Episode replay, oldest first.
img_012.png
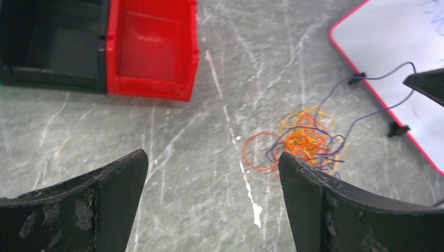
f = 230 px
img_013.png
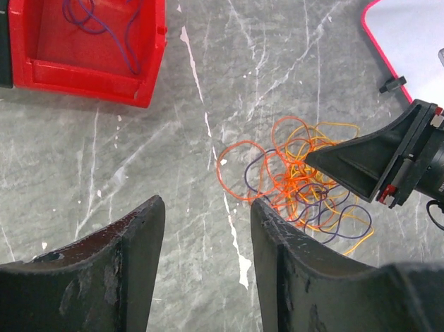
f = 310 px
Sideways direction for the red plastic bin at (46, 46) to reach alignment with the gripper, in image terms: right.
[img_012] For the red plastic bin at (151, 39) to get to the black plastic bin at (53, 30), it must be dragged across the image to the left.
